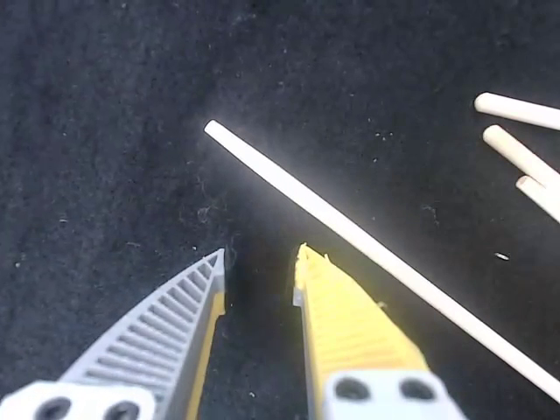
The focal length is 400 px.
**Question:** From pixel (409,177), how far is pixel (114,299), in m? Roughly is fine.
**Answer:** It comes to 0.10m.

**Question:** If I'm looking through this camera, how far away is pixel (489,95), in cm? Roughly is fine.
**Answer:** Depth: 12cm.

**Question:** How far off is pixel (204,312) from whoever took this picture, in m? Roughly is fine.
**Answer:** It's about 0.10m away.

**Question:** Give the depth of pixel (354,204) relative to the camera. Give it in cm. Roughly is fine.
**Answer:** I'd say 13cm.

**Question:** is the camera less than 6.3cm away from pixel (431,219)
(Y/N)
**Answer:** N

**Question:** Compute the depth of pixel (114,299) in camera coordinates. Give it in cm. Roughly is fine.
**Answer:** I'd say 13cm.

